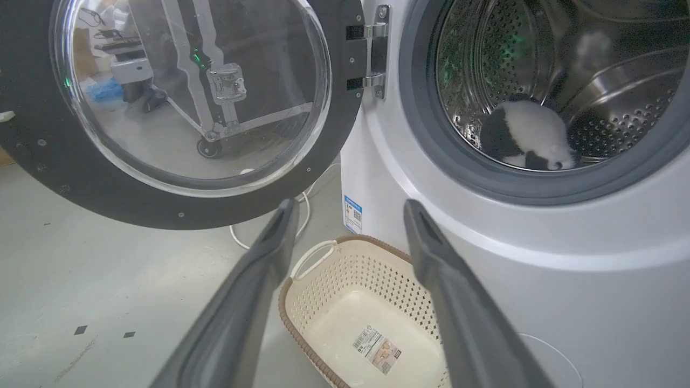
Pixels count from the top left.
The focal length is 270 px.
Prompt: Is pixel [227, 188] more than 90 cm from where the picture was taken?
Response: no

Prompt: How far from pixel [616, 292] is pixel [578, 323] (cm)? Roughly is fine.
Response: 7 cm

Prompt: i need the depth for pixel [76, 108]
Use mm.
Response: 262 mm

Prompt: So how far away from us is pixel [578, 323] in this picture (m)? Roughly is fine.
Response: 0.32 m

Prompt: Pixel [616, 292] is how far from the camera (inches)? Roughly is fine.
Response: 11 in

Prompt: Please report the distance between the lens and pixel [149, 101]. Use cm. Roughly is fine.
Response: 30 cm

